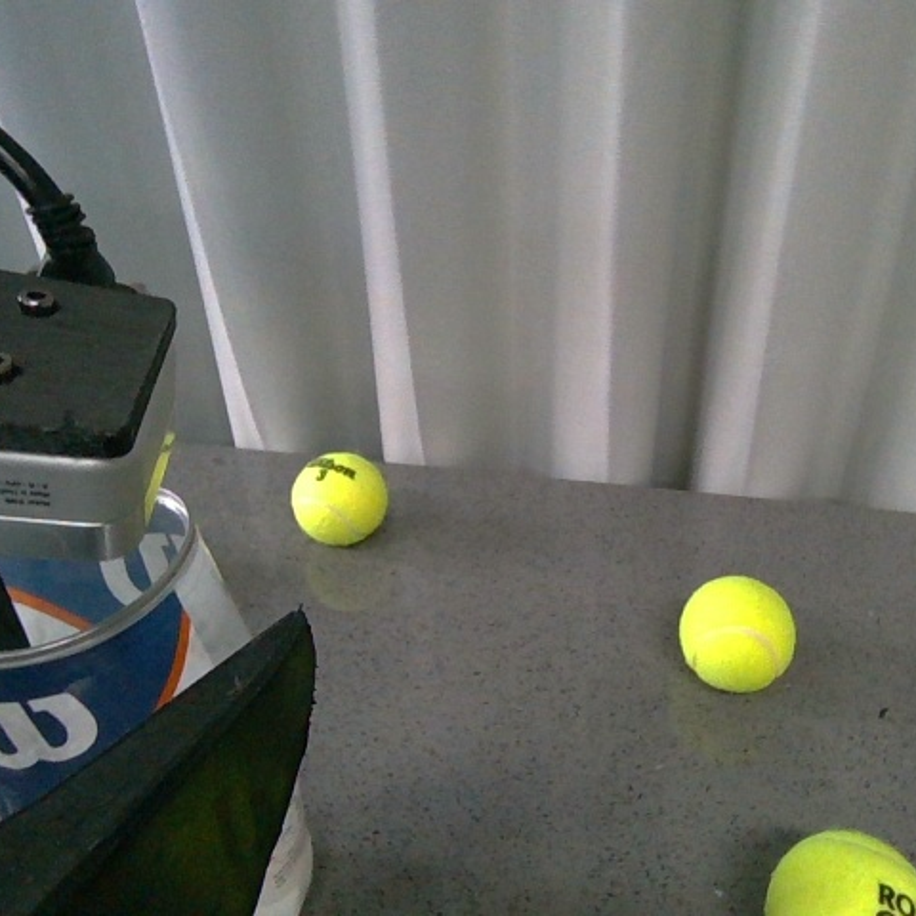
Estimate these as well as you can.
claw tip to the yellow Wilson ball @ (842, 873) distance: 26.1 cm
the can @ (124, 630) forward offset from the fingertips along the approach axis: 7.5 cm
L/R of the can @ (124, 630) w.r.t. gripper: left
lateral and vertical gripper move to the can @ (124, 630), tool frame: left by 12.2 cm, down by 6.7 cm
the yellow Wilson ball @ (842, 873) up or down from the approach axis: down
